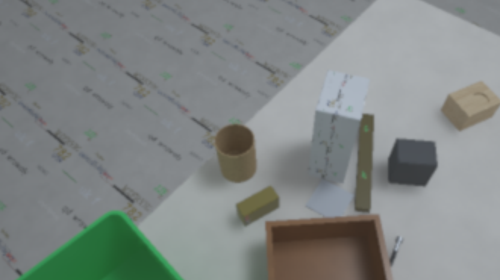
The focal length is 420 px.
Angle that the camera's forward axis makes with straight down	35 deg
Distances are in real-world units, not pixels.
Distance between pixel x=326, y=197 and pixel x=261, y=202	0.090 metres
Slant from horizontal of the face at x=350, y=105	0 deg
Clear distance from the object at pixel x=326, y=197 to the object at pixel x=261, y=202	0.033 metres
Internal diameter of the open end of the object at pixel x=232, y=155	0.048 metres
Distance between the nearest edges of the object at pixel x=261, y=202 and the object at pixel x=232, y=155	0.036 metres
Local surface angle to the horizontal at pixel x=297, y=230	88 deg
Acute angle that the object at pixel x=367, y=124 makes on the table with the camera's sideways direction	79 deg
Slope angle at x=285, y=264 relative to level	0 deg
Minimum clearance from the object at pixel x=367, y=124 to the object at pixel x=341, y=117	0.009 metres
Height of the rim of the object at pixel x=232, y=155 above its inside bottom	0.057 metres
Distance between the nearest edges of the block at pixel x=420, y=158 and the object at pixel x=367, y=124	0.022 metres
